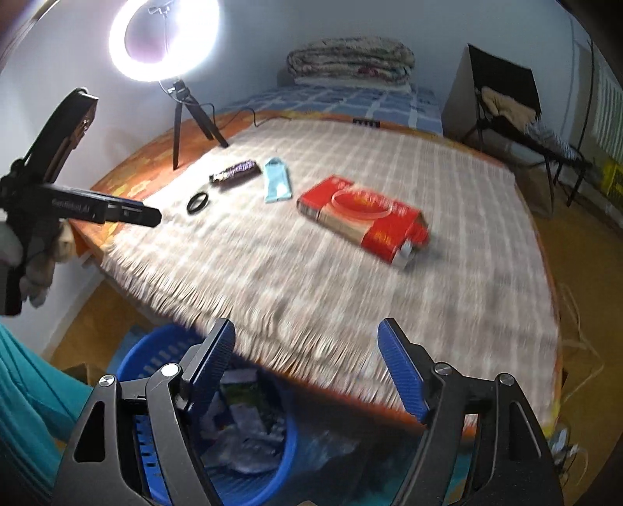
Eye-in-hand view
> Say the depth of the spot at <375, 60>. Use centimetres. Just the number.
90.6
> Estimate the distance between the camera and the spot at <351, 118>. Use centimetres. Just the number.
56.0
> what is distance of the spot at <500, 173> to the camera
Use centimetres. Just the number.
36.5
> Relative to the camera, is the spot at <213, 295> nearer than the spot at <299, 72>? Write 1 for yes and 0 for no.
1
